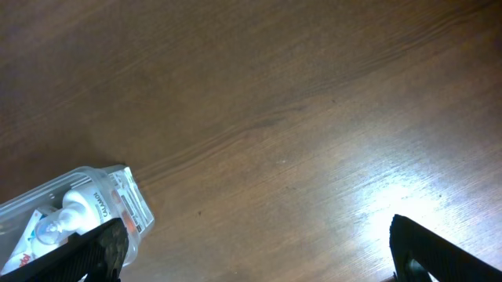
What is the remaining forward travel for the fingers to reach the white bottle @ (84, 214)? Answer in a sentence.
Looking down the gripper's axis, the fingertips are behind the white bottle @ (84, 214) by 163 millimeters.
is the white bottle @ (84, 214) more right than the gripper fingers
No
